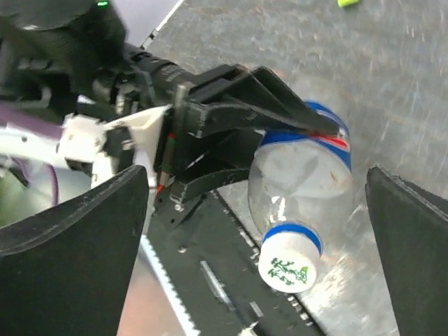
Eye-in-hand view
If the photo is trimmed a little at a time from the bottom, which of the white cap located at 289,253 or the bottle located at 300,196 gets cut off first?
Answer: the white cap
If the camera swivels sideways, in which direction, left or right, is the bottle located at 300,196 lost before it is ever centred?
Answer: left
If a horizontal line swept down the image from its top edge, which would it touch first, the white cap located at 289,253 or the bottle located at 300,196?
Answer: the bottle
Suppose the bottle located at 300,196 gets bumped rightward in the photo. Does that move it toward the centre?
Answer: no
